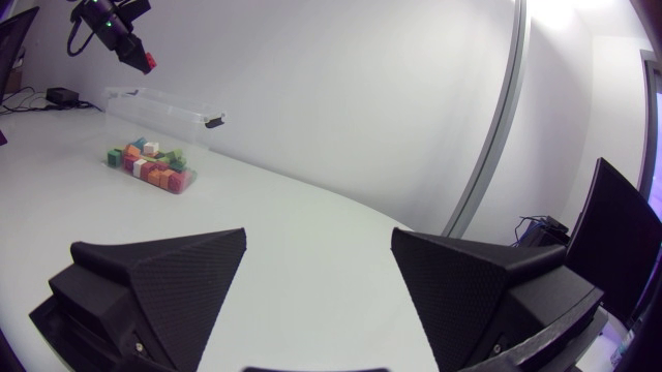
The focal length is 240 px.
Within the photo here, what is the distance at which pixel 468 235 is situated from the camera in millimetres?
929

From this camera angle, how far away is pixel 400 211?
0.89m

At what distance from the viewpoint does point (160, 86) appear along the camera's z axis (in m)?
0.69

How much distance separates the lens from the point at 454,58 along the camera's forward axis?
2.376 ft

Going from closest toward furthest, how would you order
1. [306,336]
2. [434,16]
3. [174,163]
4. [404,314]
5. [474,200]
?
[306,336] < [404,314] < [174,163] < [474,200] < [434,16]

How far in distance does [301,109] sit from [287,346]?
684 mm

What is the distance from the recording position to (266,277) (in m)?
0.32

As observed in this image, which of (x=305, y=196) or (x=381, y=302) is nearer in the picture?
(x=381, y=302)

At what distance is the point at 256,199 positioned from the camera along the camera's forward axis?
1.820ft

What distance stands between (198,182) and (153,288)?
0.54 metres

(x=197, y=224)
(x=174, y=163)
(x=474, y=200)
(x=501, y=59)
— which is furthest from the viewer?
(x=501, y=59)

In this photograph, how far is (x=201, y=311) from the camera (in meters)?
0.06

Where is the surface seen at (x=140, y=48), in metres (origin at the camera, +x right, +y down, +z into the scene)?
(-0.278, -0.194, 0.240)

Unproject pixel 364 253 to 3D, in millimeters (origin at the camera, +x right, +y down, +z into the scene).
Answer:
(95, 176, 494)

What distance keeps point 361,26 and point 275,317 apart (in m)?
0.83

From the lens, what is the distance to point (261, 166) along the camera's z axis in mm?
808

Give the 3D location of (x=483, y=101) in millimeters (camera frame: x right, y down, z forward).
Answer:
(674, -302, 778)

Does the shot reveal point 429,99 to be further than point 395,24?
Yes

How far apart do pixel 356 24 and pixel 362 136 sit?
40.2 centimetres

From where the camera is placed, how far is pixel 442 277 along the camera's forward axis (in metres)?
0.06

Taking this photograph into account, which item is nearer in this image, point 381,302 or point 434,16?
point 381,302

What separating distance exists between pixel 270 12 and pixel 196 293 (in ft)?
2.77

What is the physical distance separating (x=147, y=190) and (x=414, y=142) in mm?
833
